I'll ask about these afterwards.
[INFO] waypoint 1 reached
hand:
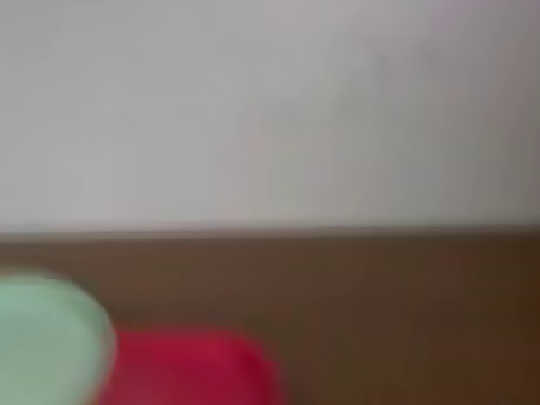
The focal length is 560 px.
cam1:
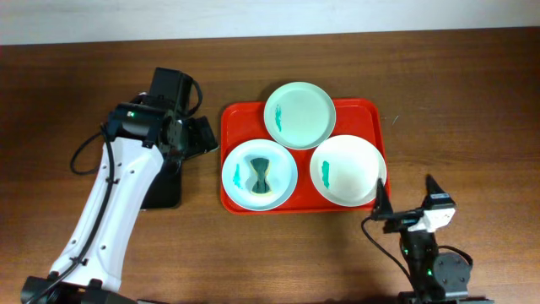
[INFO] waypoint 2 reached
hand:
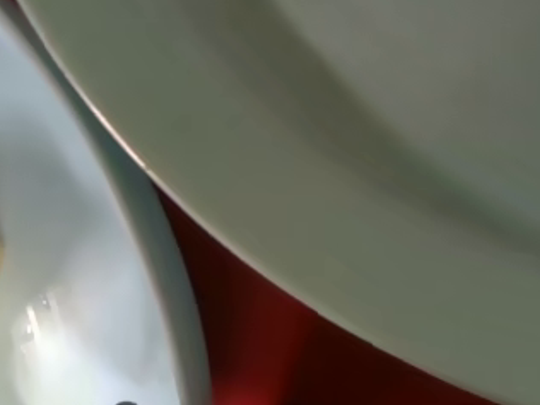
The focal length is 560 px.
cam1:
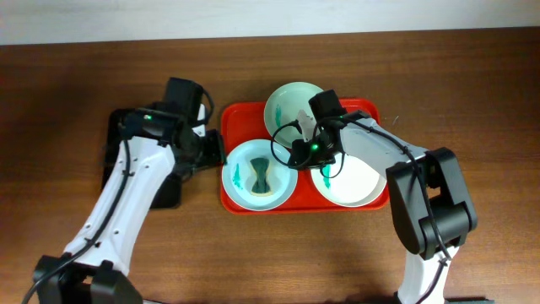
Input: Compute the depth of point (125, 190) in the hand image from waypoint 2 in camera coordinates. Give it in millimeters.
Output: 89mm.
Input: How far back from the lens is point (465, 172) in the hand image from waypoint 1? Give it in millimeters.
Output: 634mm.
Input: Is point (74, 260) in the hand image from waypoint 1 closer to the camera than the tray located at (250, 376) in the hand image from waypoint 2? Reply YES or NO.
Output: NO.
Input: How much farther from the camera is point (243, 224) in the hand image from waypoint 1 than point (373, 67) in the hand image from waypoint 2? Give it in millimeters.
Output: 566mm.
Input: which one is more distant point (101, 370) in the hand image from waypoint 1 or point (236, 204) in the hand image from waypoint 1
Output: Point (236, 204) in the hand image from waypoint 1.
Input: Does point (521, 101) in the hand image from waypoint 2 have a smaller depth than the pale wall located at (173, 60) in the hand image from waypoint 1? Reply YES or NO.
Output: YES.
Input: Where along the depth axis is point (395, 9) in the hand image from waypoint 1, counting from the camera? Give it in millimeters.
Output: 569mm.
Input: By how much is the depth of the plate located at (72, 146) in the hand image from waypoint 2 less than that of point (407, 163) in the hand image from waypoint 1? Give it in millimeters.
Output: 530mm.
